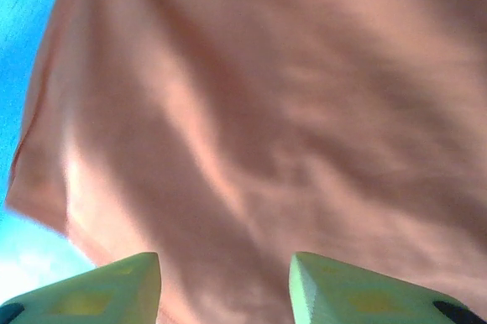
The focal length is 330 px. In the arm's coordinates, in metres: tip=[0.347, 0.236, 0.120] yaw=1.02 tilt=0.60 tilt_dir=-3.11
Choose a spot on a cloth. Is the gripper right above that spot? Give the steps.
Cloth: at (269, 93)
Spot straight below the gripper: (287, 210)
Error right in the picture ≈ -0.010 m
Error up in the picture ≈ 0.070 m
Picture right, in the arm's axes = (cos(yaw), sin(yaw)) = (cos(1.02), sin(1.02)) = (0.523, 0.852)
Picture up, in the arm's axes = (-sin(yaw), cos(yaw)) = (-0.852, 0.523)
Move = error right × picture right + error up × picture up = -0.010 × (0.523, 0.852) + 0.070 × (-0.852, 0.523) = (-0.065, 0.028) m
Goal = tip + move = (0.347, 0.236) + (-0.065, 0.028) = (0.282, 0.264) m
Distance to move = √((-0.065)² + 0.028²) = 0.071 m
Lined up (within 0.02 m)? 0.071 ≥ 0.02, so no
